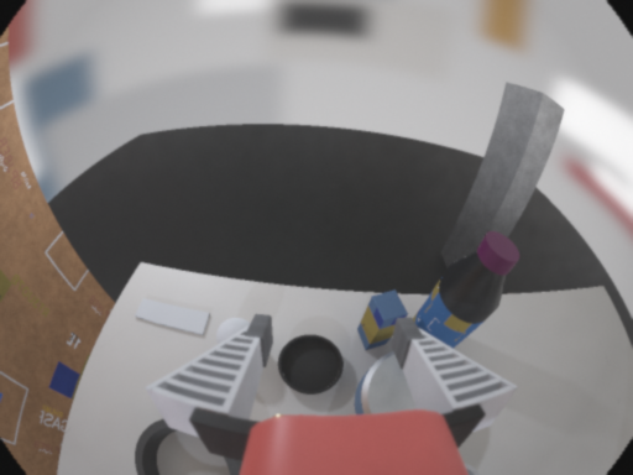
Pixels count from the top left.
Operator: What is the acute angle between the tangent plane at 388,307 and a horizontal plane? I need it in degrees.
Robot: 0°.
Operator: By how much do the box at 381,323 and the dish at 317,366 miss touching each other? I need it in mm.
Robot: 26 millimetres.
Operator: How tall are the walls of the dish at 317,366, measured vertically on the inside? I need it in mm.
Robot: 8 millimetres.
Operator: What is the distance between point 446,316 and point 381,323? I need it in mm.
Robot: 52 millimetres.
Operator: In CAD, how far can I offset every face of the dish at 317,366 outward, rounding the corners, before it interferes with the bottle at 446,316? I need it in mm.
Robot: 69 millimetres.
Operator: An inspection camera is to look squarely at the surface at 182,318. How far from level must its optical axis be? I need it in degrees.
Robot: 90°.
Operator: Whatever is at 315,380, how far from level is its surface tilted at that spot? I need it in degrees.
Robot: 0°.
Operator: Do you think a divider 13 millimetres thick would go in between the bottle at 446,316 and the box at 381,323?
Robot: Yes.
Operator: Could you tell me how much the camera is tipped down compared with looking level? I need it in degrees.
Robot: 42°.
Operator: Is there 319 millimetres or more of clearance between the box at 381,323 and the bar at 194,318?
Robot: No.
